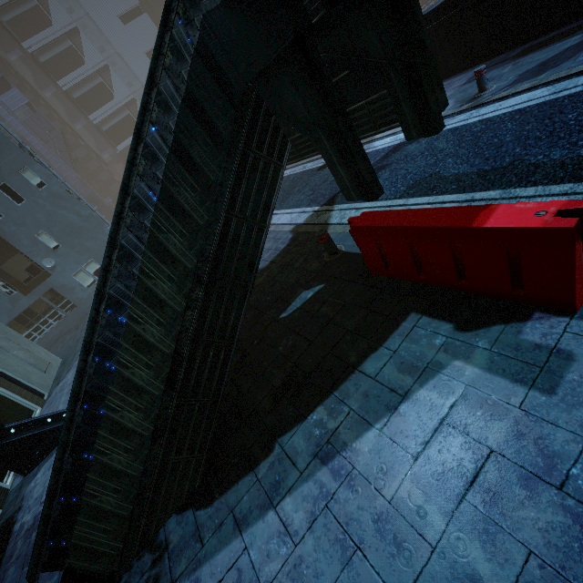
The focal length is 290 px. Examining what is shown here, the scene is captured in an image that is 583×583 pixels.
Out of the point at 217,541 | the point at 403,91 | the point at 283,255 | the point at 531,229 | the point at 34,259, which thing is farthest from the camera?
the point at 34,259

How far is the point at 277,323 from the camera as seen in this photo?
5258 millimetres

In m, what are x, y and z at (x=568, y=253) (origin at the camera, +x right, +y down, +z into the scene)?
(2.24, -0.31, 2.36)

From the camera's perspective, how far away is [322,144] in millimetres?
3127

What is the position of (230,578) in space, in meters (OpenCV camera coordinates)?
(-0.57, 2.67, 2.71)

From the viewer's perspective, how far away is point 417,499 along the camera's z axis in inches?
91.7

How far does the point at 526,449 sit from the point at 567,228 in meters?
1.70

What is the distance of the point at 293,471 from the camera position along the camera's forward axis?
10.2 ft

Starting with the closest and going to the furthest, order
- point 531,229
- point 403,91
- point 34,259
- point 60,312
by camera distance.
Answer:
point 531,229, point 403,91, point 34,259, point 60,312

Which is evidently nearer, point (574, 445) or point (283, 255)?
point (574, 445)

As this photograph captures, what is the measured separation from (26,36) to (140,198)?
238ft

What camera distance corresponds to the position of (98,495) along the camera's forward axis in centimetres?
320

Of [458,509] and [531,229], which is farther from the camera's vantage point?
[531,229]

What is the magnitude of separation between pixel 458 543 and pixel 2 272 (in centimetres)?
2941

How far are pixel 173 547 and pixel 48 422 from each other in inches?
224

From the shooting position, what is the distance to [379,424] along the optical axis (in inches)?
115

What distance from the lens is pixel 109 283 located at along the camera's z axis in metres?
2.72

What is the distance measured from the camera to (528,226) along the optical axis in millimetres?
2438

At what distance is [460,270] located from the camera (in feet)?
11.0

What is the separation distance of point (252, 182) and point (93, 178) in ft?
268

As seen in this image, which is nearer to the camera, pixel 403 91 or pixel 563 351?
pixel 563 351

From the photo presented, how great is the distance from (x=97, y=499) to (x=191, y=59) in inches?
185

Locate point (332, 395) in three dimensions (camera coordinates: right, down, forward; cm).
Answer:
(49, 125, 349)
